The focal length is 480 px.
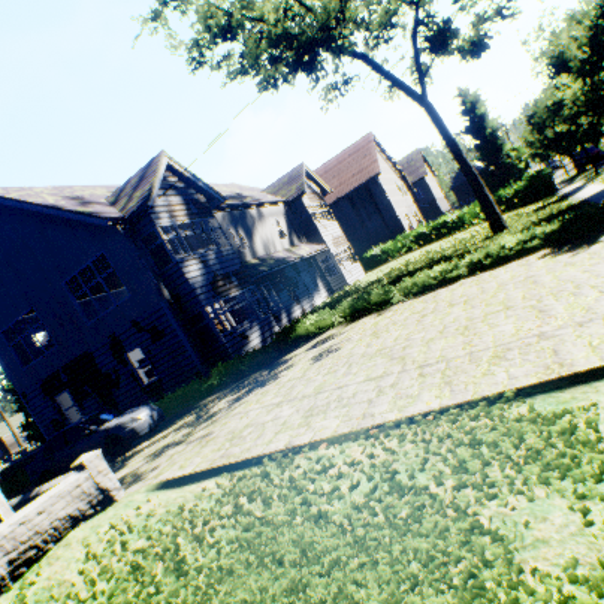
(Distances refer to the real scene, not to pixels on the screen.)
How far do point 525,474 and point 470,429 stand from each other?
1.19 metres

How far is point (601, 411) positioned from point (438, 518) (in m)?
2.10

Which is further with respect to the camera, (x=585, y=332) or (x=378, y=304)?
(x=378, y=304)

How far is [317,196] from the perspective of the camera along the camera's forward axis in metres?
34.4

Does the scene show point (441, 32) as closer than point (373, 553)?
No

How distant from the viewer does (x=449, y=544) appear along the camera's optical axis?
392cm

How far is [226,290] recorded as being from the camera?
65.6ft

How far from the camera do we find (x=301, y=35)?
72.1ft

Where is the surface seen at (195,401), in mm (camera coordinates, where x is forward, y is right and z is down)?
(18132, -4041, 3803)

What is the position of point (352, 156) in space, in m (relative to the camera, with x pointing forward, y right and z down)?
(46.28, 4.83, -13.83)

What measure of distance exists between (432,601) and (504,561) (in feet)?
2.01

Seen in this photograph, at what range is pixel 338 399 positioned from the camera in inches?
340

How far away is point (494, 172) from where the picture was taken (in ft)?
190

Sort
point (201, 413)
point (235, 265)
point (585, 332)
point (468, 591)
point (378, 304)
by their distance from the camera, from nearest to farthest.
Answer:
point (468, 591) → point (585, 332) → point (201, 413) → point (378, 304) → point (235, 265)

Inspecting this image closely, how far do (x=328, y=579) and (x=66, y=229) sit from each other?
61.0ft

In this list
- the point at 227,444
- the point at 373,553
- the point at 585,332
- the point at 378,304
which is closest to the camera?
the point at 373,553

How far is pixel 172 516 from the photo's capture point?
6.95 m

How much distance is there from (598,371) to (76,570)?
755cm

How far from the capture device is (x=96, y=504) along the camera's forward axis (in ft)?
29.0

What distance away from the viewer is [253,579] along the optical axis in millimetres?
4643

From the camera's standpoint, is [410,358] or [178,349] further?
[178,349]

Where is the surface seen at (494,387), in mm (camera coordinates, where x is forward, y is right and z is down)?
(6152, 2524, 1136)

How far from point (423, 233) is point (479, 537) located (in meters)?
35.9
